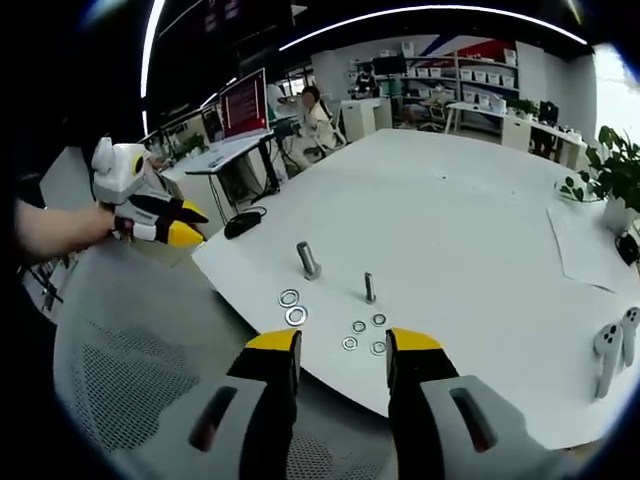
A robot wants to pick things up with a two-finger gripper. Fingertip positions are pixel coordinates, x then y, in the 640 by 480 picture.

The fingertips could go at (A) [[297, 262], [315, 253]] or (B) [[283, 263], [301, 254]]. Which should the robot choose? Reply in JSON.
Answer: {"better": "A", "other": "finger_hits_object"}

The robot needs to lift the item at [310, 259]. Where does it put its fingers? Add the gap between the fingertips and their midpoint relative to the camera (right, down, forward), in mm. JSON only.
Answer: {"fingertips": [[293, 260], [322, 257]], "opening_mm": 50, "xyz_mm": [-44, 34, 345]}

